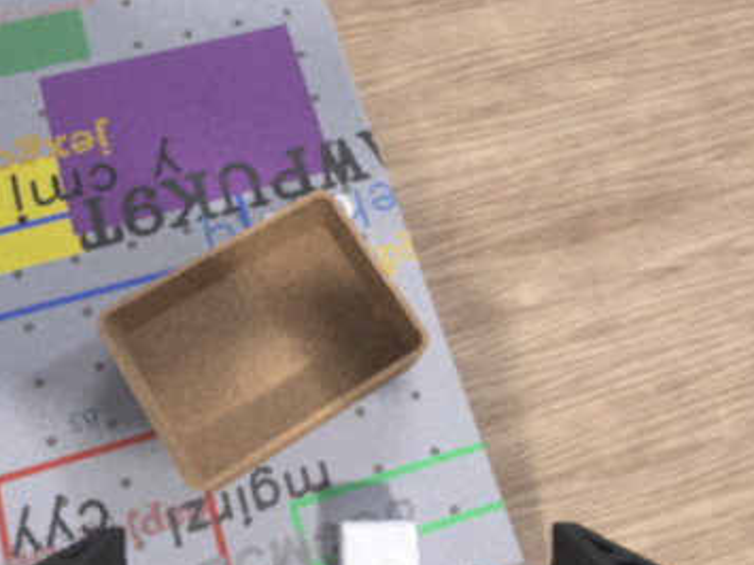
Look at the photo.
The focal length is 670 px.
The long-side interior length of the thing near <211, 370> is 81 millimeters.
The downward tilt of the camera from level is 71°.
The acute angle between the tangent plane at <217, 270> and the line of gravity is 1°.
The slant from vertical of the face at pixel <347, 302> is 90°.
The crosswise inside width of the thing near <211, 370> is 59 millimeters.
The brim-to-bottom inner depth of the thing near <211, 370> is 25 millimeters.
